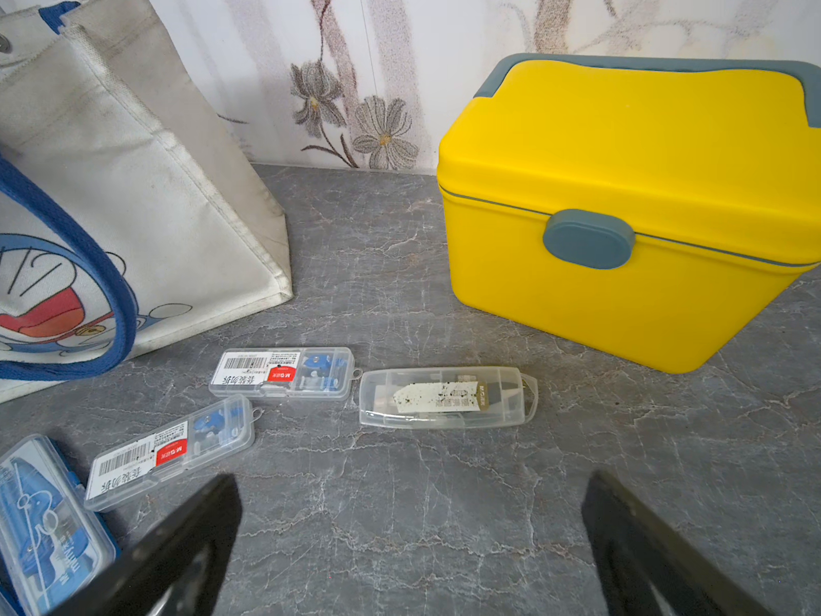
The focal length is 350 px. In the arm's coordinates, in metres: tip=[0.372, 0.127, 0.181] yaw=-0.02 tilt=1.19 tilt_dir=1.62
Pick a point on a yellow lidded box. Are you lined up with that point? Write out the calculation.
Yellow lidded box: at (640, 203)
Spot straight below the gripper: (447, 570)
Offset right in the image ≈ 0.119 m
Offset up in the image ≈ 0.130 m
Image right, in the arm's axes = (cos(yaw), sin(yaw)) = (cos(-0.02), sin(-0.02)) = (1.000, -0.020)
Image up, in the arm's axes = (-sin(yaw), cos(yaw)) = (0.020, 1.000)
Move = offset right · image right + offset up · image up = 0.119 · (1.000, -0.020) + 0.130 · (0.020, 1.000) = (0.122, 0.128) m
Target = tip + move = (0.372, 0.127) + (0.122, 0.128) = (0.494, 0.255) m
Distance to move = √(0.122² + 0.128²) = 0.177 m
Lined up (within 0.02 m)? 0.177 ≥ 0.02, so no
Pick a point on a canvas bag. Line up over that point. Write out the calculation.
Canvas bag: at (145, 176)
Spot straight below the gripper: (447, 570)
Offset right in the image ≈ -0.189 m
Offset up in the image ≈ 0.198 m
Image right, in the arm's axes = (cos(yaw), sin(yaw)) = (cos(-0.02), sin(-0.02)) = (1.000, -0.020)
Image up, in the arm's axes = (-sin(yaw), cos(yaw)) = (0.020, 1.000)
Move = offset right · image right + offset up · image up = -0.189 · (1.000, -0.020) + 0.198 · (0.020, 1.000) = (-0.185, 0.202) m
Target = tip + move = (0.372, 0.127) + (-0.185, 0.202) = (0.187, 0.329) m
Distance to move = √((-0.185)² + 0.202²) = 0.274 m
Lined up already (within 0.02 m)? 0.274 ≥ 0.02, so no
